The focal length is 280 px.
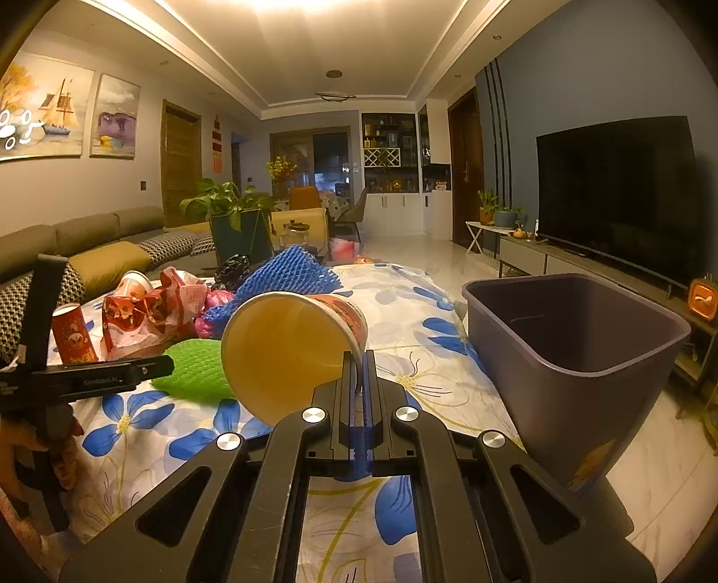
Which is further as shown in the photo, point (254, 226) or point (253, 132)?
point (253, 132)

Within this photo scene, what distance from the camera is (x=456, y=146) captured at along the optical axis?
3.609 metres

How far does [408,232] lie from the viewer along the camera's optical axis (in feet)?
15.698

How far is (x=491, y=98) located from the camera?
229.6 centimetres

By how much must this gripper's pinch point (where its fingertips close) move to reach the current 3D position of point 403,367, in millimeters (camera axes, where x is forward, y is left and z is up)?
(92, -35, -24)

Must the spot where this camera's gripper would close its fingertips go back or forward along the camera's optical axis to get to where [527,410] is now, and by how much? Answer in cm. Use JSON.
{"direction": "forward", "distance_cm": 3.8}

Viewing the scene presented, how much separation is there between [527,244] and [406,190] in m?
3.205

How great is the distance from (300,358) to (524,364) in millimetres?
156

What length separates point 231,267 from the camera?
369mm

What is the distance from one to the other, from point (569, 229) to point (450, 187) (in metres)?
2.906

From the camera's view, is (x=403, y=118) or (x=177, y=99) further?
(x=403, y=118)

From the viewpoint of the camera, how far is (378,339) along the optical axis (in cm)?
25.7

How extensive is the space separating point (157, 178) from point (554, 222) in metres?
3.580

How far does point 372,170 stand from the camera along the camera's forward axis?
14.927 ft

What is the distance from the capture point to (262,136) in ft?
13.974

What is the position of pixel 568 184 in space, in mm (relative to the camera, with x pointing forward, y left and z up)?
(1378, -1419, 743)

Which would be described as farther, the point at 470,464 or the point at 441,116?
the point at 441,116

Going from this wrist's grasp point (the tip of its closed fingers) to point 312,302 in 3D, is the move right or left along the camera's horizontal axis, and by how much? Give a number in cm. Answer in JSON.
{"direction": "left", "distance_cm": 2.1}

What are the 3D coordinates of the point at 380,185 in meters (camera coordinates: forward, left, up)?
(4.626, -0.379, 1.921)

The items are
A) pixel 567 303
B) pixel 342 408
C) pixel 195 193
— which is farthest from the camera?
pixel 195 193

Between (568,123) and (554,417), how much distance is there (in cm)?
227.5

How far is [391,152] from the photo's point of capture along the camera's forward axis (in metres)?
4.410

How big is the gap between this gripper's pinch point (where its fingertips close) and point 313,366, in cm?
4.0

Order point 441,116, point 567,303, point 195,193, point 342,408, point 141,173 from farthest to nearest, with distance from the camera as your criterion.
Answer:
point 441,116 → point 195,193 → point 141,173 → point 567,303 → point 342,408

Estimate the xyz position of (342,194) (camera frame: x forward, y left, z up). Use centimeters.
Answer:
(470.8, 30.2, 176.8)

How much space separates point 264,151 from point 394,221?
2703mm

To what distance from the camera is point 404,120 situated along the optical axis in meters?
4.188
